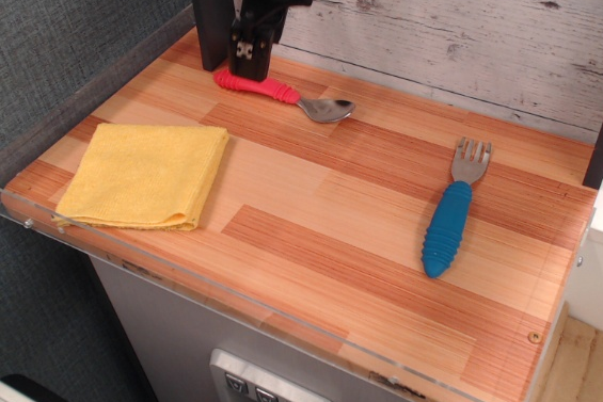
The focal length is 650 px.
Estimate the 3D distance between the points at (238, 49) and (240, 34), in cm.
1.3
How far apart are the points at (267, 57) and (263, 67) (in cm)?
1.1
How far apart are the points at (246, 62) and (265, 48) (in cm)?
2.9
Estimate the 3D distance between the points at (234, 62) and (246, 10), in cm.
4.6
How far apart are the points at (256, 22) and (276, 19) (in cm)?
9.0
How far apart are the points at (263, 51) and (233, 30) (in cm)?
2.5
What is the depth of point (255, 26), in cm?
43.4
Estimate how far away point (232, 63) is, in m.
0.462
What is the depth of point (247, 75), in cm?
47.6
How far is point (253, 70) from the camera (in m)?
0.472
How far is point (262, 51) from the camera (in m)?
0.447
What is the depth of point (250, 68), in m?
0.471
